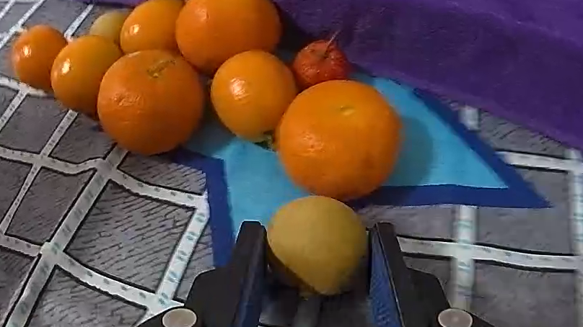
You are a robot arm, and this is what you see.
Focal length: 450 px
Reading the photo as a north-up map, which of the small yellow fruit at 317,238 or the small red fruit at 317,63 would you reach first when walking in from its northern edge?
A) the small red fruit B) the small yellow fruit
A
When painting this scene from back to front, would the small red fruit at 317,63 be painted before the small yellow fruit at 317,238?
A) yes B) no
A
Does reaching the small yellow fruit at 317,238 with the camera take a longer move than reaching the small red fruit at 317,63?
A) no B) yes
A
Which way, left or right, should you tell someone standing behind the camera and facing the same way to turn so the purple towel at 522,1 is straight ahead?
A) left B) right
B
